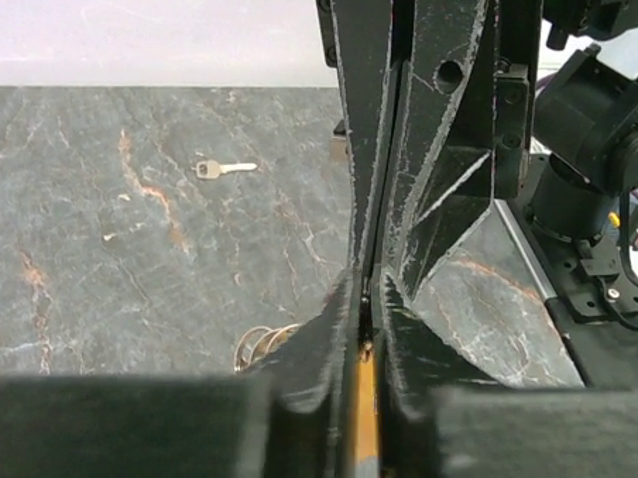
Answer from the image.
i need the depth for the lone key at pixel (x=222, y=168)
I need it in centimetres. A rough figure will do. approximately 51 cm
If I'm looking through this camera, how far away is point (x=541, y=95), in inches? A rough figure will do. approximately 15 in
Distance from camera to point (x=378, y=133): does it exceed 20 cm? no
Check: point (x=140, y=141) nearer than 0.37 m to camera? no
